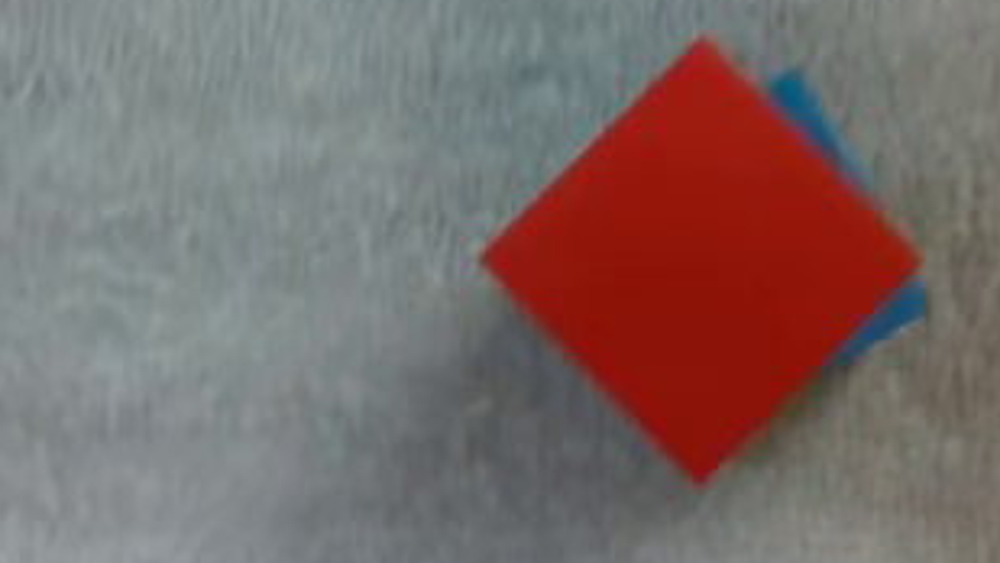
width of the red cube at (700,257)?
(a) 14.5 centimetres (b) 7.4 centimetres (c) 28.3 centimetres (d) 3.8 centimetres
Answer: (d)
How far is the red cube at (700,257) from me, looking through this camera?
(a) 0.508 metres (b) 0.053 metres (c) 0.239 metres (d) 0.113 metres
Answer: (c)
